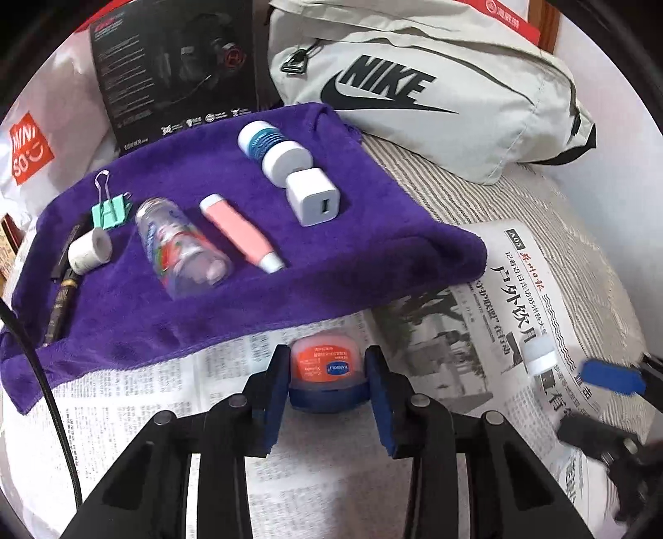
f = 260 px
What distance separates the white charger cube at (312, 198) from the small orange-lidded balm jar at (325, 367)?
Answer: 0.099 metres
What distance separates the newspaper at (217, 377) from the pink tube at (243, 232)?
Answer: 0.086 metres
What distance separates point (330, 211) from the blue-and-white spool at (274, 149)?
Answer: 0.064 metres
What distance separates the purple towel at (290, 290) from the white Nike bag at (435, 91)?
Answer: 0.225 metres
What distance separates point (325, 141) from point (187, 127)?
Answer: 0.212 metres
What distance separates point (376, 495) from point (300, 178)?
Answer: 0.187 metres
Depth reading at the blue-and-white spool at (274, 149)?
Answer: 0.163 metres
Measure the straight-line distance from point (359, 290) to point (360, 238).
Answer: 0.050 metres
